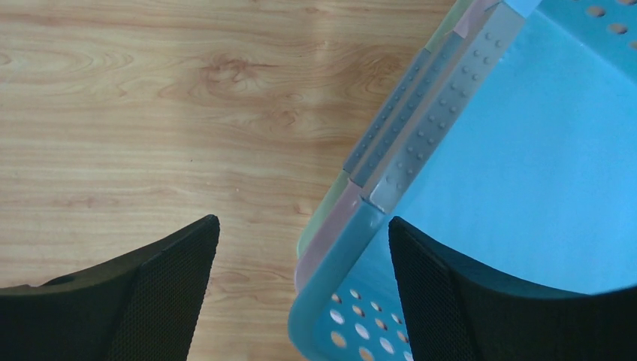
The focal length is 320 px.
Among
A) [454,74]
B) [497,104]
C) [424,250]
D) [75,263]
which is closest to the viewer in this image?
[424,250]

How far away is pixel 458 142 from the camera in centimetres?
23.8

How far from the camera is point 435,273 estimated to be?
9.0 centimetres

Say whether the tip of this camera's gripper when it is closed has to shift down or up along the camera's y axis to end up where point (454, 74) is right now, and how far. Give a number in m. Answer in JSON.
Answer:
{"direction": "up", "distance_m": 0.063}

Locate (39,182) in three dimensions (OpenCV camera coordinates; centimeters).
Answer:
(-23.3, 0.3, 27.0)

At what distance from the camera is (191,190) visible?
0.273 meters

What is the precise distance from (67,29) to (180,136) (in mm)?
116

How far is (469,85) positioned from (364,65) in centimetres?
13.5

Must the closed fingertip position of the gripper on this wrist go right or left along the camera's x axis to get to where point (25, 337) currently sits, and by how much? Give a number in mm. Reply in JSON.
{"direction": "left", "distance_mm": 43}

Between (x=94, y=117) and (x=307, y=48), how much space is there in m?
0.182

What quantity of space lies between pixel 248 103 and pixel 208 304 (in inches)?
7.16

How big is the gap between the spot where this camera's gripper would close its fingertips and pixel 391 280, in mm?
108

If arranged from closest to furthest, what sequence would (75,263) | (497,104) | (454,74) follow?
1. (454,74)
2. (497,104)
3. (75,263)

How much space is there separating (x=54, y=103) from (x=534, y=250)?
399mm

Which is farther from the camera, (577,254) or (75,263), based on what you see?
(75,263)

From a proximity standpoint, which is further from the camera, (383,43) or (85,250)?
(85,250)

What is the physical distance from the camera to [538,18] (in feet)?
0.761

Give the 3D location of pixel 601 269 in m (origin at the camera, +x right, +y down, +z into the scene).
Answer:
(0.227, 0.072, 0.255)

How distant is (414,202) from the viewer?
0.241 metres

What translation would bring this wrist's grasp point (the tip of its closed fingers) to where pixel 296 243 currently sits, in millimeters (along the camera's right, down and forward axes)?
(-11, 37, 135)

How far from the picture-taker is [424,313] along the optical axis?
0.099 metres

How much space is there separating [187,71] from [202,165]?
76 mm

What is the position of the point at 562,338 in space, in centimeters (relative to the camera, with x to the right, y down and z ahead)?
(3.7, 2.4, 4.9)

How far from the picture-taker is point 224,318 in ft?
0.964

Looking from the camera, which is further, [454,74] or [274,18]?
[274,18]

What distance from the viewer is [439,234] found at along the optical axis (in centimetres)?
24.3

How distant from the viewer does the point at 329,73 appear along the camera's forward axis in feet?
0.846
